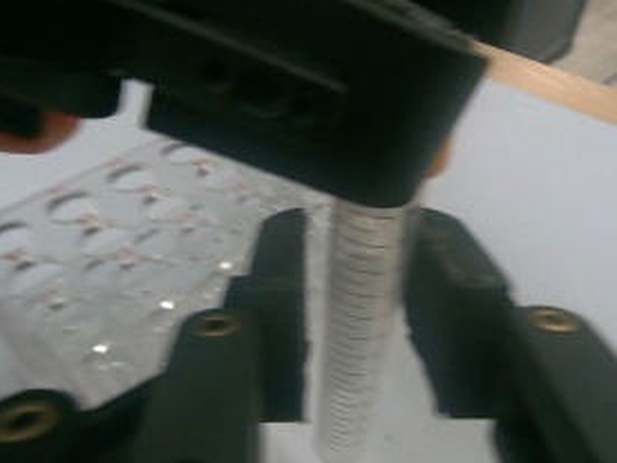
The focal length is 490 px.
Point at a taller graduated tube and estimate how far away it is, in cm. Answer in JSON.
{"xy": [365, 244], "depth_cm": 7.9}
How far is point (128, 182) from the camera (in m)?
0.185
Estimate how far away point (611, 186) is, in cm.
29.3
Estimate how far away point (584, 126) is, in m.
0.338
